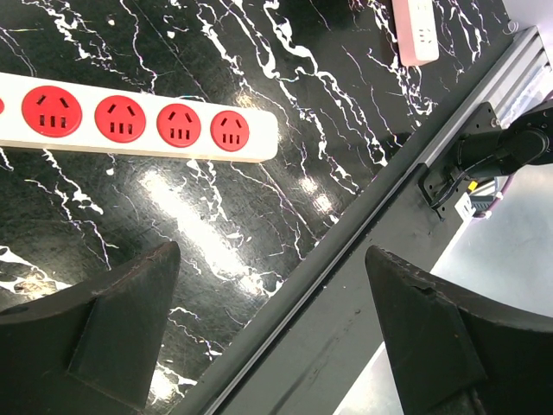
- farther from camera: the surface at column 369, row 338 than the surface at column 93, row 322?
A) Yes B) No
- A
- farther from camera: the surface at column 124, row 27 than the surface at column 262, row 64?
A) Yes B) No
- B
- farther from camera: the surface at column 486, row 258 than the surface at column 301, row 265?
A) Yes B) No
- A
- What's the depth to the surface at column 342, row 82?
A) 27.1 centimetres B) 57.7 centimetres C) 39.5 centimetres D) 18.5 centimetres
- C
